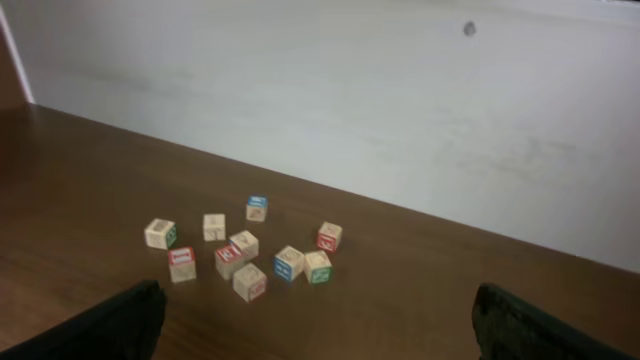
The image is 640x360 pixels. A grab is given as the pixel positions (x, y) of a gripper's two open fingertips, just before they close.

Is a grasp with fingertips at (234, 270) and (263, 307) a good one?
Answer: No

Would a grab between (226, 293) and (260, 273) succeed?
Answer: Yes

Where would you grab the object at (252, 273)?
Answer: [[220, 285], [279, 289]]

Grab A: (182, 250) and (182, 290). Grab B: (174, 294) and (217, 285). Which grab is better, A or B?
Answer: A

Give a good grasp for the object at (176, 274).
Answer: [[161, 273], [203, 265]]

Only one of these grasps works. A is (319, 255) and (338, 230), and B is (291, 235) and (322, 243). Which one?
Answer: A

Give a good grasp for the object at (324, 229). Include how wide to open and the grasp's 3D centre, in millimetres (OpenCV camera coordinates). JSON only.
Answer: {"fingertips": [[313, 237], [344, 246]], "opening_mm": 52, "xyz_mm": [19, 101, 519]}

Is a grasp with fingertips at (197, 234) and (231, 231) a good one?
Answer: Yes

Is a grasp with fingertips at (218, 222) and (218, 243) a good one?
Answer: Yes

